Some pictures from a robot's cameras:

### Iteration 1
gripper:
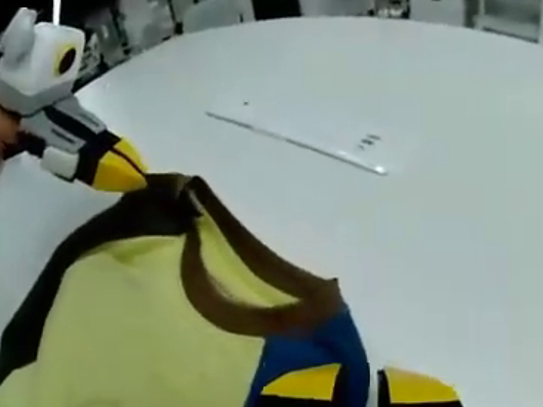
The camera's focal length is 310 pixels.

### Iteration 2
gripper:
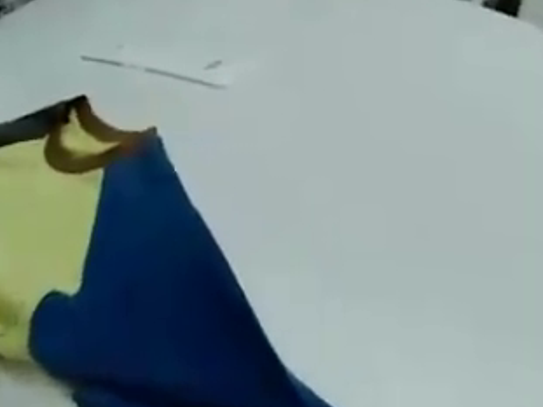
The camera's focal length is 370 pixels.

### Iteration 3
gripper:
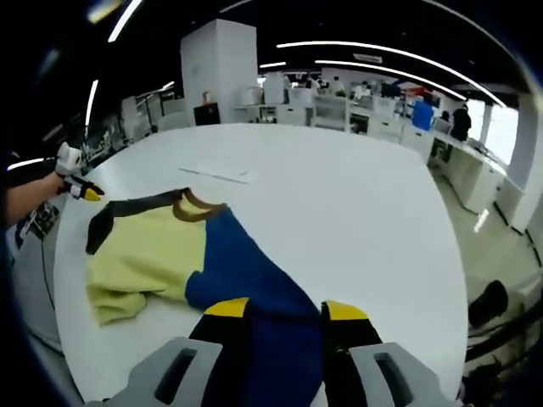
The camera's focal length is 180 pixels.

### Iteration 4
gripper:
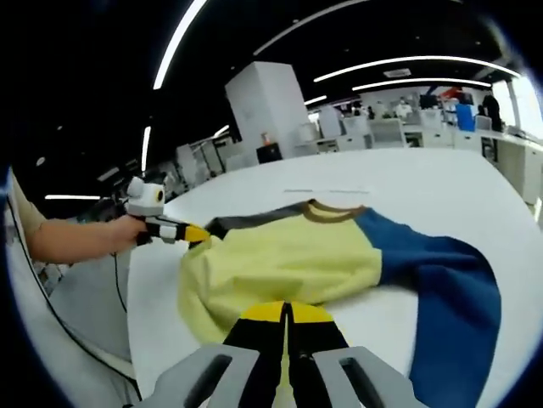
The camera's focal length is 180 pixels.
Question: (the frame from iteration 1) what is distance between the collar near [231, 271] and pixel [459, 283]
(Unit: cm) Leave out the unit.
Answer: 13.5

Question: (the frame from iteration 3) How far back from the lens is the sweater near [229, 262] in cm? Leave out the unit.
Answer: 21.6

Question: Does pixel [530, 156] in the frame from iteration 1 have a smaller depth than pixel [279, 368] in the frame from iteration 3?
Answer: nope

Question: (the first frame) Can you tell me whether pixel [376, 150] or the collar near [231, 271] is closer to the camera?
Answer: collar near [231, 271]

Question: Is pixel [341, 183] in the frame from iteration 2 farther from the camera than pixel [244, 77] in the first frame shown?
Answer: nope

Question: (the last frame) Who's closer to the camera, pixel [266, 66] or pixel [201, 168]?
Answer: pixel [266, 66]

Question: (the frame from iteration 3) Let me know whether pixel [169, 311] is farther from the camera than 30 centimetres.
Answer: nope

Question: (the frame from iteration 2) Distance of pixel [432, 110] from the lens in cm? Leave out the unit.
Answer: 28.4

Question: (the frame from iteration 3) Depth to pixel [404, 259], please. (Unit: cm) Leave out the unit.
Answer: 20.6

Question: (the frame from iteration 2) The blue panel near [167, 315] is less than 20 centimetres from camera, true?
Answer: yep

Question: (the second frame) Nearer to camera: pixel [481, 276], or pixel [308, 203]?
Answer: pixel [481, 276]

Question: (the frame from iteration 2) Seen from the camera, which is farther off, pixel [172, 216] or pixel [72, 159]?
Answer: pixel [72, 159]

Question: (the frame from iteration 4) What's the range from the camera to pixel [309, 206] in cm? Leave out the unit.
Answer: 39.3

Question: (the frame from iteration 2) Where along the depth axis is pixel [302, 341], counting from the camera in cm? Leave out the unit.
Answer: 15.5

